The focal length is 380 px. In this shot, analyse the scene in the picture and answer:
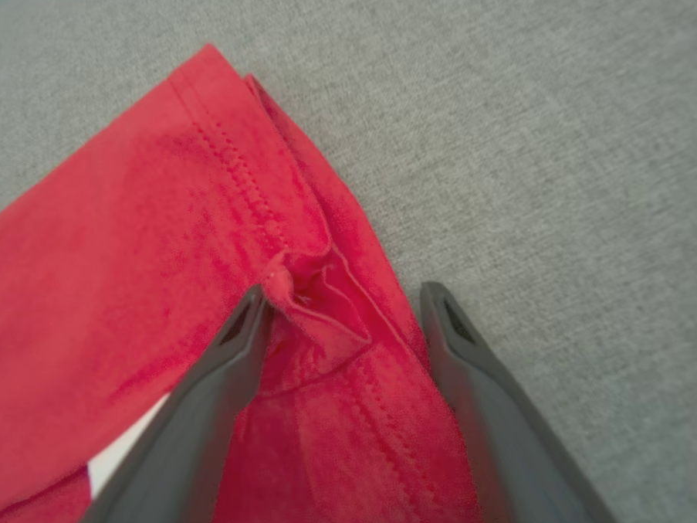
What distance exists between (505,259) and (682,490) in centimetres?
5.9

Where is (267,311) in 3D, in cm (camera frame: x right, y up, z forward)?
(-2.1, -1.3, 9.8)

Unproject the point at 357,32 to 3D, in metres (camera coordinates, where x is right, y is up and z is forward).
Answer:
(0.003, 0.077, 0.129)

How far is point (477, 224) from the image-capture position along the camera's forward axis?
0.100 meters

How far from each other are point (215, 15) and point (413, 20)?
0.264ft

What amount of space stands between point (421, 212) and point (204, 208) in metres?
0.062

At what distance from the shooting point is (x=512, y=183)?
102mm

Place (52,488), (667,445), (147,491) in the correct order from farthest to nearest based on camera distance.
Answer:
(52,488), (667,445), (147,491)

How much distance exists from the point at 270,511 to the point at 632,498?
0.080 m

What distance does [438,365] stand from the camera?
0.088 meters

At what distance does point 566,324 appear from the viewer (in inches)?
3.53

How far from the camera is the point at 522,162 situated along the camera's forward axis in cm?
10.3

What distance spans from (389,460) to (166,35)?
0.575 feet

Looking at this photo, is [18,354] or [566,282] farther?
[18,354]

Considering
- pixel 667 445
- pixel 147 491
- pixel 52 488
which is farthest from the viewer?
pixel 52 488

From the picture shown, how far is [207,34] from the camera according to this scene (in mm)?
146

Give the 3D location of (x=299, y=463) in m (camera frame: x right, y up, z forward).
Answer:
(-0.012, -0.050, 0.093)

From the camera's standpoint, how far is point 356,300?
0.099 metres

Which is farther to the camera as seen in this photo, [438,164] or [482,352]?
[438,164]

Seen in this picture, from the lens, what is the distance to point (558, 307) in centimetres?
9.1

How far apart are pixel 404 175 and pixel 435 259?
26 millimetres

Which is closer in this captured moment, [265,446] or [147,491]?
[147,491]

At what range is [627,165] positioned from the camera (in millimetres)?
97
